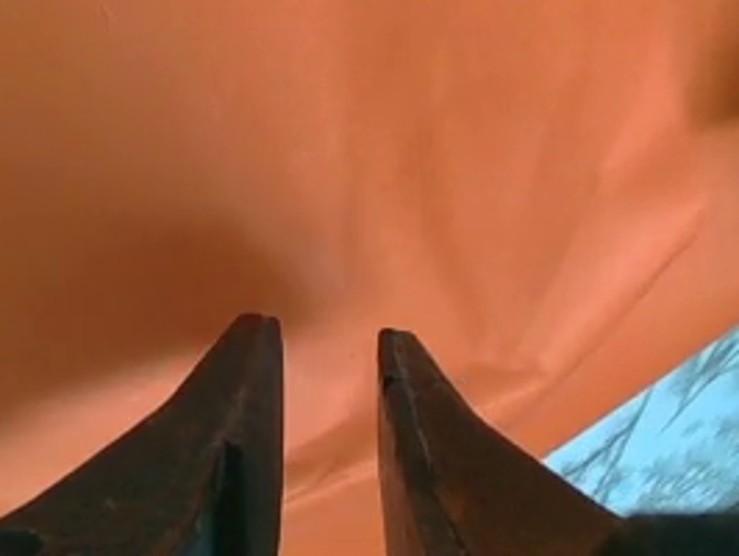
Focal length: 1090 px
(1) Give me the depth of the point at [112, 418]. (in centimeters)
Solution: Roughly 16.8 cm.
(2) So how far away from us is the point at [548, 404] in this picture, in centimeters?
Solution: Roughly 23.7 cm.
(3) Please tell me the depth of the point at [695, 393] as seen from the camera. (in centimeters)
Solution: Roughly 29.9 cm.
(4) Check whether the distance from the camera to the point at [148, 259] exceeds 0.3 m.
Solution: No.
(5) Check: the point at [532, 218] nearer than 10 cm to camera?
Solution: No.
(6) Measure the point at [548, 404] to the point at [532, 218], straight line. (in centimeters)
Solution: Roughly 5.0 cm.
